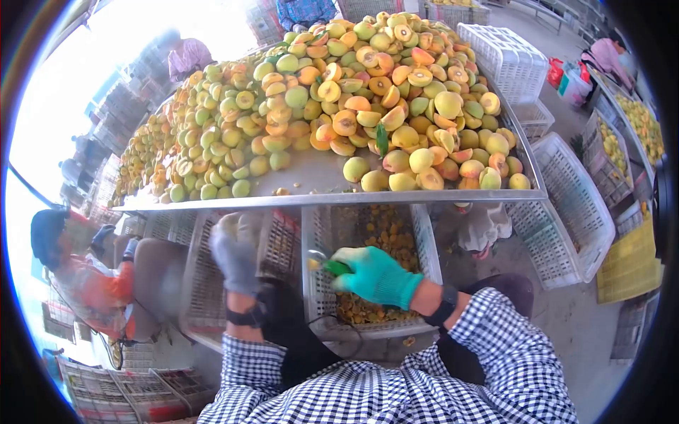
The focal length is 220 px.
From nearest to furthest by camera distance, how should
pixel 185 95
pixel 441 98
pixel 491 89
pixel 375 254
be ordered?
1. pixel 375 254
2. pixel 441 98
3. pixel 491 89
4. pixel 185 95

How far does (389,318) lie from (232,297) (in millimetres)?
583

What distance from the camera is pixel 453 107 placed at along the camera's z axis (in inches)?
15.94

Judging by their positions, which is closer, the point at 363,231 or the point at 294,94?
the point at 294,94

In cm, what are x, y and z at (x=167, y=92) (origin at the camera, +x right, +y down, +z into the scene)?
(-309.3, -210.4, 259.5)

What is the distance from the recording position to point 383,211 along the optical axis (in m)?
0.873

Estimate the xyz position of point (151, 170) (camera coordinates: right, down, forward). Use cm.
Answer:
(-99.8, -20.4, 82.4)

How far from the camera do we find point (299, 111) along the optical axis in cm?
54.4

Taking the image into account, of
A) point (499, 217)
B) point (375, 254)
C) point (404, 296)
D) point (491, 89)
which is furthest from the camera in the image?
point (499, 217)

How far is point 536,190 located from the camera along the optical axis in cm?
32.2

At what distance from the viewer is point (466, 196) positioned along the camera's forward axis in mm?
362

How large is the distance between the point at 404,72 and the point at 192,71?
176.5 centimetres

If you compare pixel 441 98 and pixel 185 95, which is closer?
pixel 441 98

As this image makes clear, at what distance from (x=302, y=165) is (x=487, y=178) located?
1.528 ft

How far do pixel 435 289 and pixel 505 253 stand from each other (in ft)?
2.287

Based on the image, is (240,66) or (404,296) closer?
(404,296)

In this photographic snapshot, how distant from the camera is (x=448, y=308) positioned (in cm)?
23.2

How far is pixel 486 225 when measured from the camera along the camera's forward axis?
54.4 cm

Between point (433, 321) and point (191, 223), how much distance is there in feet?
3.683

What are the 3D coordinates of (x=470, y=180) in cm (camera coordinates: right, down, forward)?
(28.0, -5.9, 40.1)

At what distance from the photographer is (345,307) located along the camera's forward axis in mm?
737

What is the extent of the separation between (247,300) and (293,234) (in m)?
0.531

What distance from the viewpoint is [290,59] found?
49.8 centimetres
